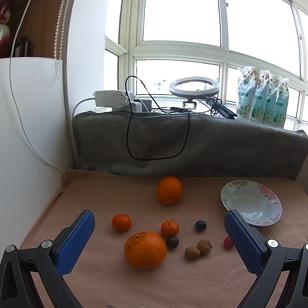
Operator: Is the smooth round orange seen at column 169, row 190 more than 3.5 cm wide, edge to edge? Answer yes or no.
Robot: yes
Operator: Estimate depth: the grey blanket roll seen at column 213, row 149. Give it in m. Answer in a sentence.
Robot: In camera coordinates, the grey blanket roll seen at column 213, row 149 has a depth of 0.395 m.
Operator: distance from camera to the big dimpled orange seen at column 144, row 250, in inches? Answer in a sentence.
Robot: The camera is separated from the big dimpled orange seen at column 144, row 250 by 8.3 in.
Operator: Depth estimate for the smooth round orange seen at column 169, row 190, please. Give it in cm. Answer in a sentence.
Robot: The estimated depth of the smooth round orange seen at column 169, row 190 from the camera is 35.3 cm.
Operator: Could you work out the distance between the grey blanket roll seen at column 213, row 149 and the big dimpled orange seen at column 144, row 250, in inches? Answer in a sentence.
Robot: The straight-line distance between the grey blanket roll seen at column 213, row 149 and the big dimpled orange seen at column 144, row 250 is 11.9 in.
